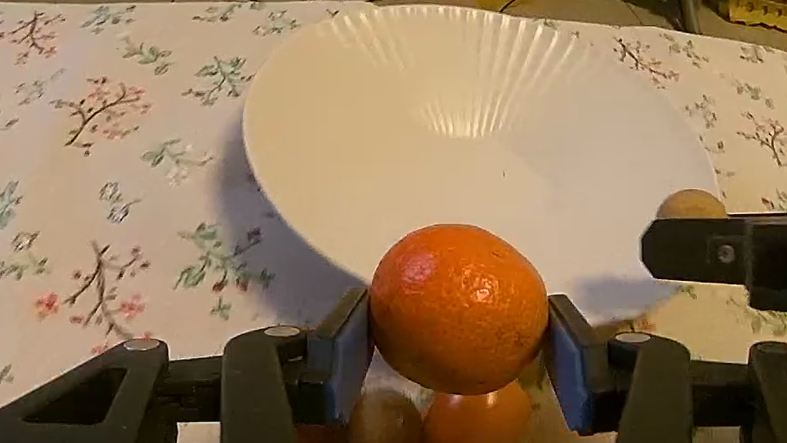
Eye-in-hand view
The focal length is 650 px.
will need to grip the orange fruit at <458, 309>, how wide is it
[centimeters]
3.8 cm

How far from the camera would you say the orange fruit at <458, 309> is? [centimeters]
12.8 cm

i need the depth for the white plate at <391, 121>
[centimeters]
31.0 cm

